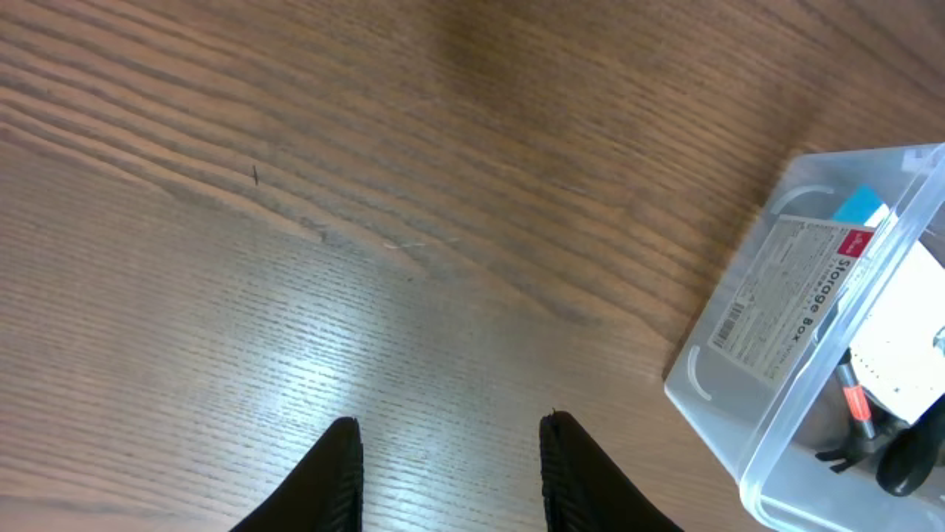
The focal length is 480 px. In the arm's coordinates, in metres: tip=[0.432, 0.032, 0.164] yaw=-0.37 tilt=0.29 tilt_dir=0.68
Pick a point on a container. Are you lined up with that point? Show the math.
Container: at (765, 413)
Going straight down, the gripper lands at: (427, 264)
Gap right in the image ≈ 0.143 m
Gap up in the image ≈ -0.051 m
Image right, in the arm's axes = (cos(yaw), sin(yaw)) = (cos(-0.37), sin(-0.37)) = (0.932, -0.362)
Image up, in the arm's axes = (-sin(yaw), cos(yaw)) = (0.362, 0.932)
Move = gap right * image right + gap up * image up = 0.143 * (0.932, -0.362) + (-0.051) * (0.362, 0.932) = (0.115, -0.099) m
Goal = tip + move = (0.432, 0.032) + (0.115, -0.099) = (0.547, -0.067) m
Length of the move = sqrt(0.115^2 + (-0.099)^2) = 0.152 m
Lined up (within 0.02 m)? 0.152 >= 0.02, so no
